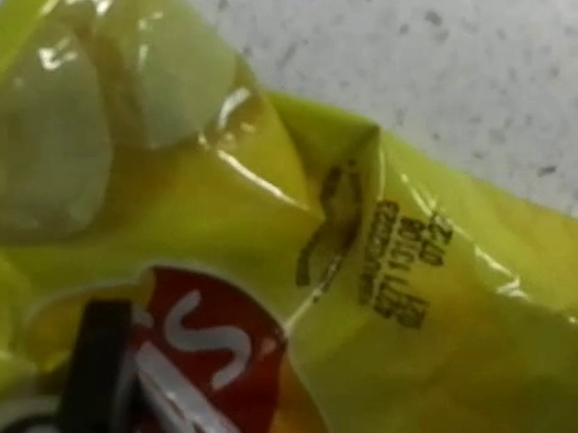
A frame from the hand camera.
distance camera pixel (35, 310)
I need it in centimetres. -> approximately 14.7 centimetres
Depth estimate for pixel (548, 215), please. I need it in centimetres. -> approximately 16.5 centimetres
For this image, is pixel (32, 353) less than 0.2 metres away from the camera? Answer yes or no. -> yes
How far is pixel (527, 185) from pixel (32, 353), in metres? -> approximately 0.091 metres
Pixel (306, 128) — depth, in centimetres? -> approximately 15.8 centimetres
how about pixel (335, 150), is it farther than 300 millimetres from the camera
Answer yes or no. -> no
